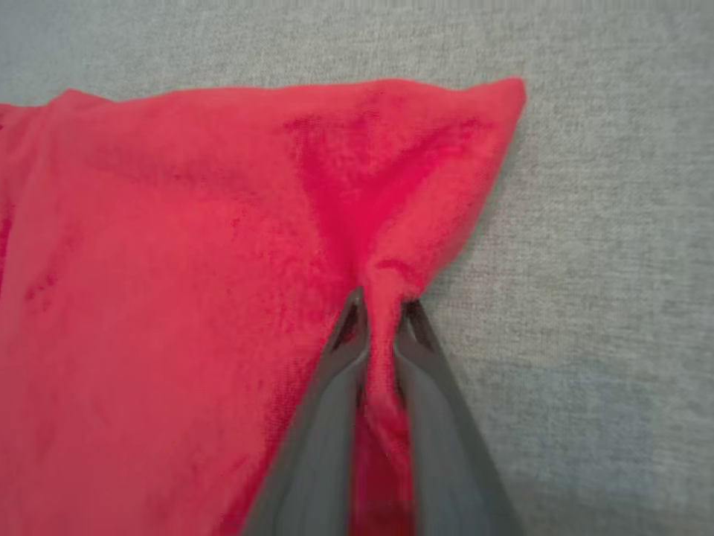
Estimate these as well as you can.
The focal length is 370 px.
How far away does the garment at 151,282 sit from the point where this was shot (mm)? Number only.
108
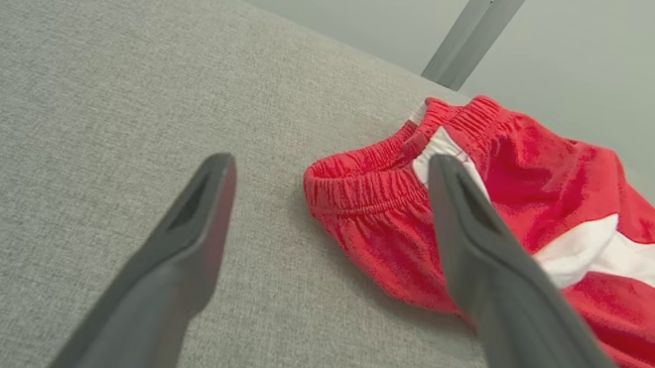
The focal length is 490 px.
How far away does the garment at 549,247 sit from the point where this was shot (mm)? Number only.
234
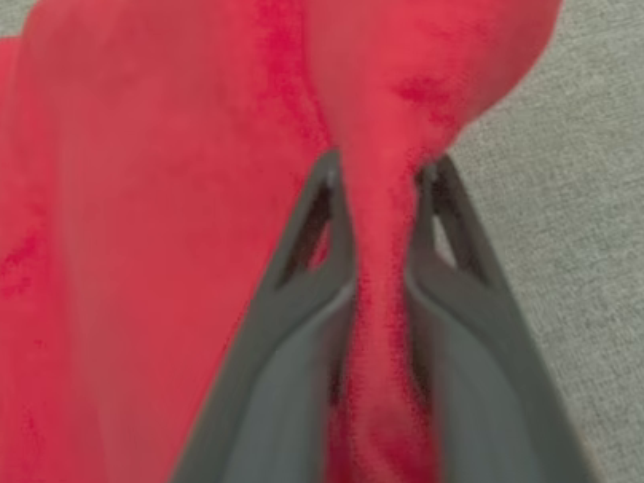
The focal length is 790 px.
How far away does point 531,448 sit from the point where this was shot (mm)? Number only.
65
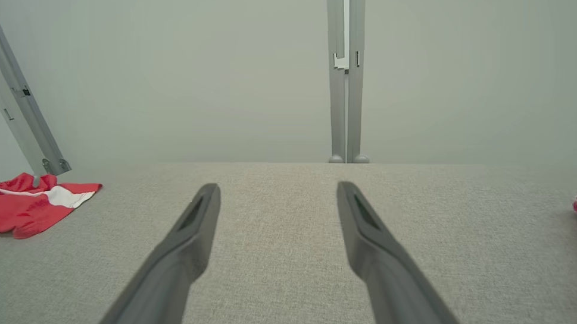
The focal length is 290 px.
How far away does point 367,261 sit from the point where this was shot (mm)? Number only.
81
